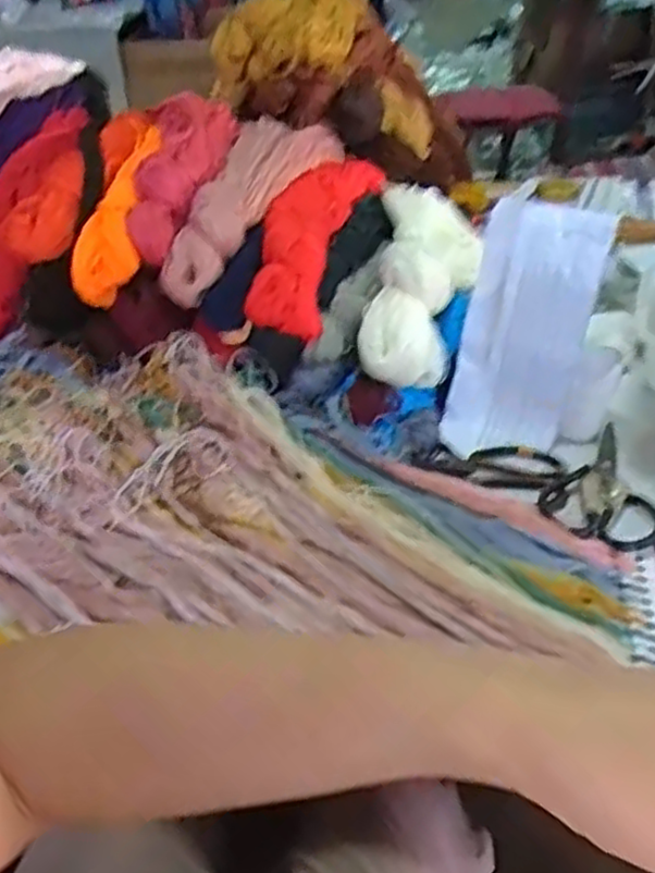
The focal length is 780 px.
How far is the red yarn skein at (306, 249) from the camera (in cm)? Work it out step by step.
Opposite edges: (356, 159), (279, 333)
Real span ≈ 21.4 cm
Apparent span = √((356 - 279)² + (333 - 159)²) = 190 px
Depth = focal length × real span / apparent span = 780 × 21.4 / 190 = 87.9 cm
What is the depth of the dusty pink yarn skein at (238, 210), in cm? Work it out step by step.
Opposite edges: (327, 127), (163, 291)
Real span ≈ 26.8 cm
Apparent span = √((327 - 163)² + (291 - 127)²) = 232 px
Depth = focal length × real span / apparent span = 780 × 26.8 / 232 = 90.1 cm
